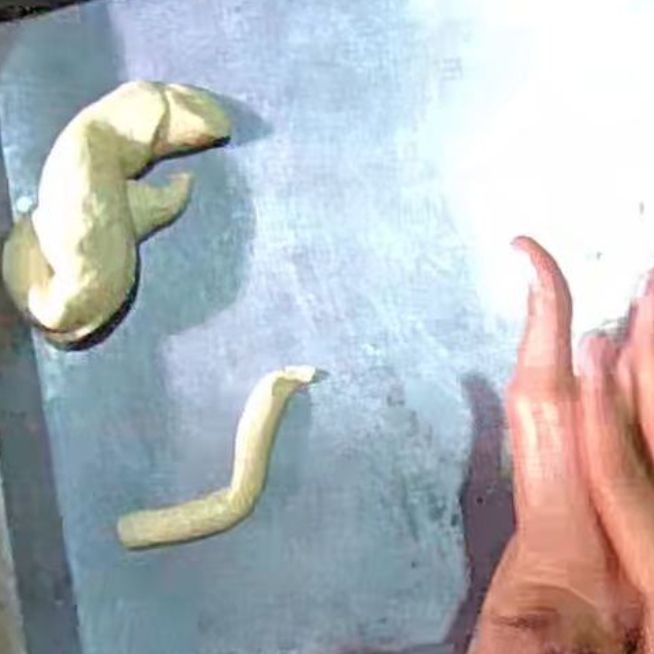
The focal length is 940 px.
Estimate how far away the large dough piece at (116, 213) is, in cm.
52.7
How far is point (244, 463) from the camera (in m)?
0.507
